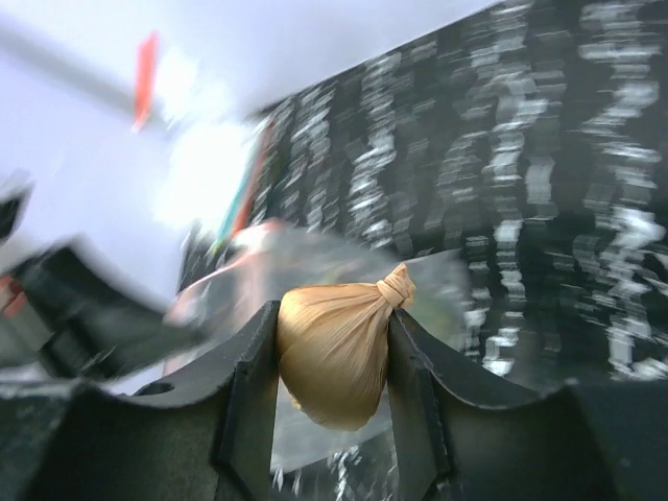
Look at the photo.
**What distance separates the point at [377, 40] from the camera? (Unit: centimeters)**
Looks like 69cm.

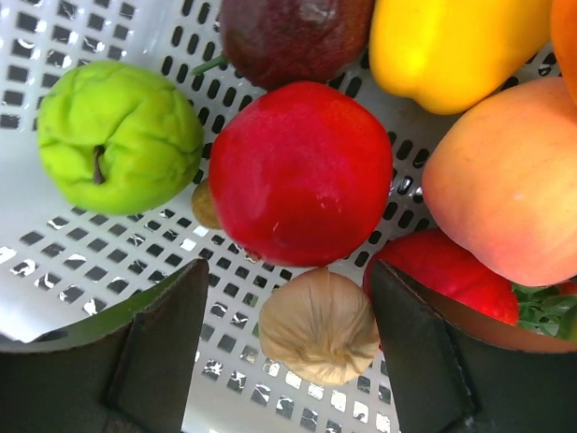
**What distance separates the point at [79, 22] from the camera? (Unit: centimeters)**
Looks like 16cm.

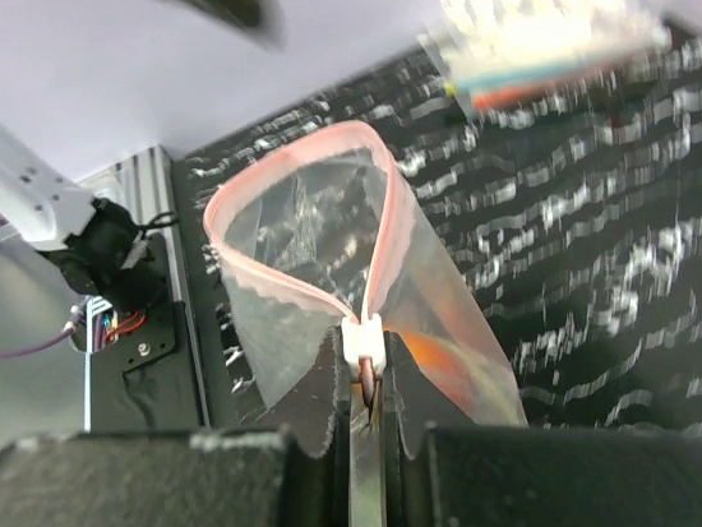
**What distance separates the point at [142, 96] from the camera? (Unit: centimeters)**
Looks like 77cm.

